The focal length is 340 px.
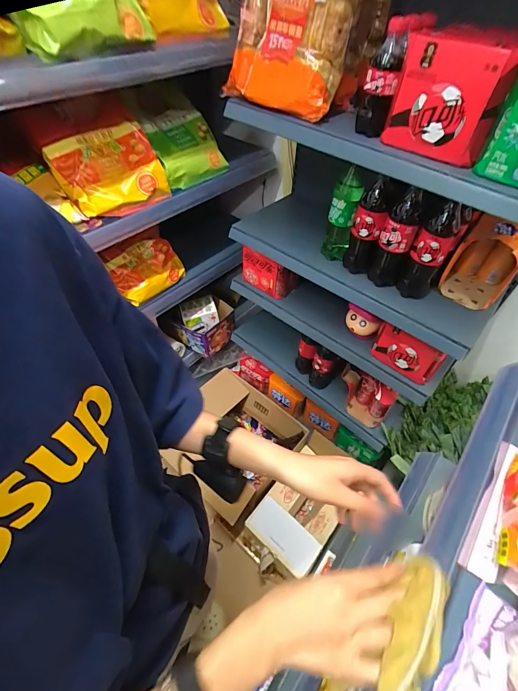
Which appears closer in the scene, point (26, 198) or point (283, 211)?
point (26, 198)

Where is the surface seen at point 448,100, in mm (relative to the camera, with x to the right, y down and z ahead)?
(289, -374, 515)

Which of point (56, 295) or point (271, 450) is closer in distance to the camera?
point (56, 295)

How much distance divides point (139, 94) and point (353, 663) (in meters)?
1.17

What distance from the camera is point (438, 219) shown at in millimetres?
667

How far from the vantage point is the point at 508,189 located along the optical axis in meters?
0.52

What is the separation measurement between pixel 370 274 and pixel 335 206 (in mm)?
180

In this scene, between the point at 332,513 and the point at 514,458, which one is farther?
the point at 332,513

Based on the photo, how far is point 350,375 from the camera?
42.45 inches

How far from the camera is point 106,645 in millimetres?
275

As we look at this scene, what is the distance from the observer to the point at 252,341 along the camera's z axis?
129.6cm

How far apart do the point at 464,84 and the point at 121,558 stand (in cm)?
73.4

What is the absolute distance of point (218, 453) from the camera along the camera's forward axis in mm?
381

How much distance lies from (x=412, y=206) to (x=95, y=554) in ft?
2.48

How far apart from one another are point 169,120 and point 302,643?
1.13m

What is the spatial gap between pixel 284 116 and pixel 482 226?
0.47m

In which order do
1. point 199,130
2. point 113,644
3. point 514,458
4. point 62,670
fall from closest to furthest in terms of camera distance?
point 62,670, point 113,644, point 514,458, point 199,130

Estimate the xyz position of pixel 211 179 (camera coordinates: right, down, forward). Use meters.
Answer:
(-0.143, -0.493, 1.003)

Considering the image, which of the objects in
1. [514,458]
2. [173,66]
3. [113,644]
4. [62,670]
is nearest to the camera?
[62,670]

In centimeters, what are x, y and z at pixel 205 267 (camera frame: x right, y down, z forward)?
(-19.1, -27.6, 119.2)

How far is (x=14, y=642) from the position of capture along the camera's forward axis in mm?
202

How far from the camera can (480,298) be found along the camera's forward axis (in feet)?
2.67

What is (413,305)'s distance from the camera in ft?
2.55
